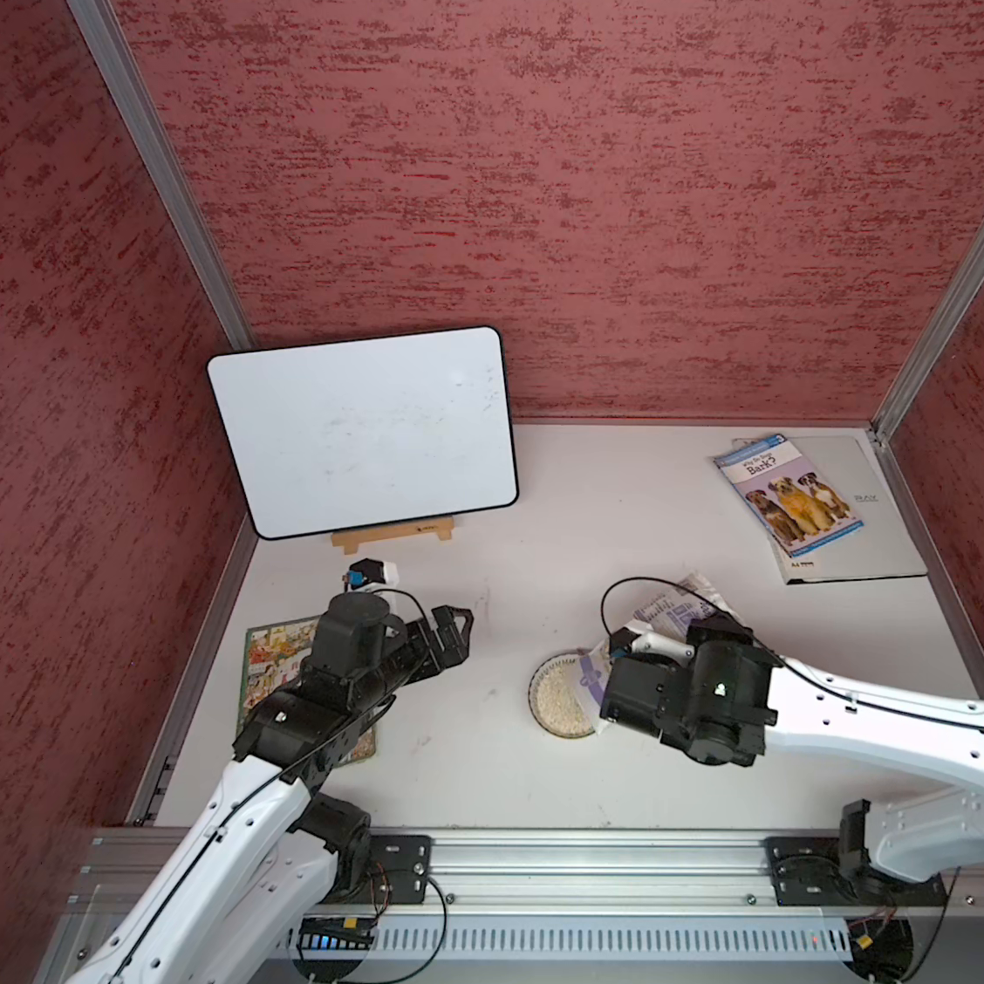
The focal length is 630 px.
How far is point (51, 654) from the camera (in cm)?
70.2
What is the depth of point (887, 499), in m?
1.127
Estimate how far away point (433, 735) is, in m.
0.854
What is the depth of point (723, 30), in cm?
76.0
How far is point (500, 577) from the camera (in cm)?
101.4
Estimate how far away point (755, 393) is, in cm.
122.5
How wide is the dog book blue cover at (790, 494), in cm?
13.0
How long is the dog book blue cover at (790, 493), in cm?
22.1
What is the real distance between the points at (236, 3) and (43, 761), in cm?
89.2
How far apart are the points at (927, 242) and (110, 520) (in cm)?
122.9
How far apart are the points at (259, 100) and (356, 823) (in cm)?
89.2
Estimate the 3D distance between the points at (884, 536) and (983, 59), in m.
0.684
